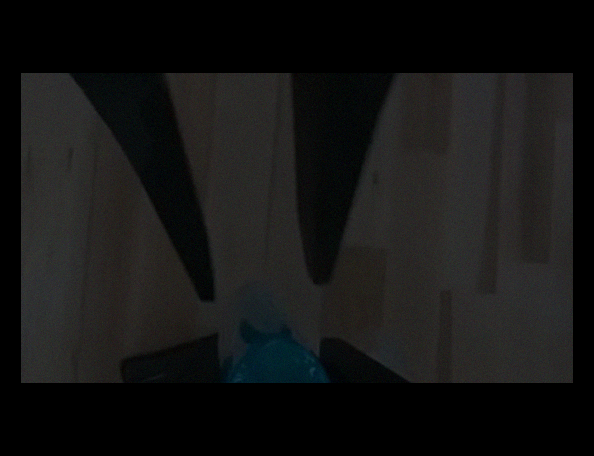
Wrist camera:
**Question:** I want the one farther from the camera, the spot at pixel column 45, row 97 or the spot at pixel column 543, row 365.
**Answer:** The spot at pixel column 543, row 365 is deeper.

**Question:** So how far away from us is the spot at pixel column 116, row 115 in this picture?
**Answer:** Maybe 0.103 m.

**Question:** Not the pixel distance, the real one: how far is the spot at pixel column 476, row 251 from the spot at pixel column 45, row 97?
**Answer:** It's about 0.326 m.

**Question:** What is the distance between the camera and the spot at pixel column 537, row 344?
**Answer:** Somewhere near 0.424 m.

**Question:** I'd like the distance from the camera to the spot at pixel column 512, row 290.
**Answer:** 0.423 m.

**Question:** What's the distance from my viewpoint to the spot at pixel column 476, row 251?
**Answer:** The depth is 0.419 m.

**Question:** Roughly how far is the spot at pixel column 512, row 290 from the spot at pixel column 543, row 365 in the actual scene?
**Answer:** 0.061 m

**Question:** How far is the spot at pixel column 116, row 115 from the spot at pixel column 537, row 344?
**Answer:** About 0.401 m apart.

